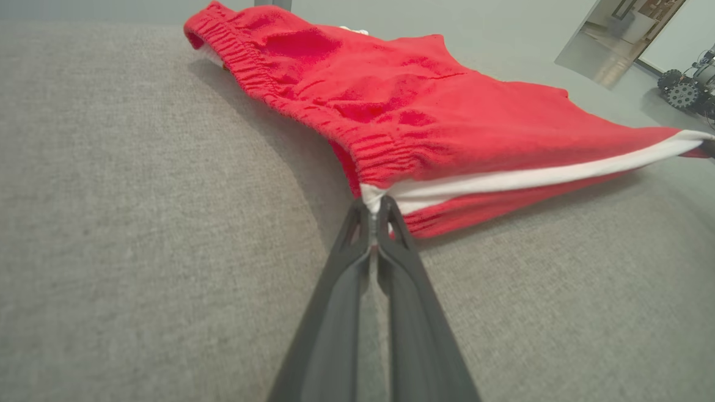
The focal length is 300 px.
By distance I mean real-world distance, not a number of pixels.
<question>Between the spot at (93, 151) and the spot at (261, 264), what's the distance?</question>
<answer>approx. 91 millimeters</answer>
<question>By what amount is the spot at (78, 32) deeper than the spot at (59, 346)?</question>
<answer>approx. 108 millimeters</answer>
<question>Which object lies further away from the lens, the spot at (261, 264) or the spot at (453, 231)?</question>
<answer>the spot at (453, 231)</answer>
<question>How far from the camera would you say the spot at (93, 151) is?</question>
<answer>approx. 126 millimeters</answer>
<question>How far from the camera would you say the spot at (79, 17) is?</question>
<answer>approx. 417 millimeters</answer>
<question>Give me the depth of the spot at (667, 388).</question>
<answer>approx. 130 millimeters</answer>
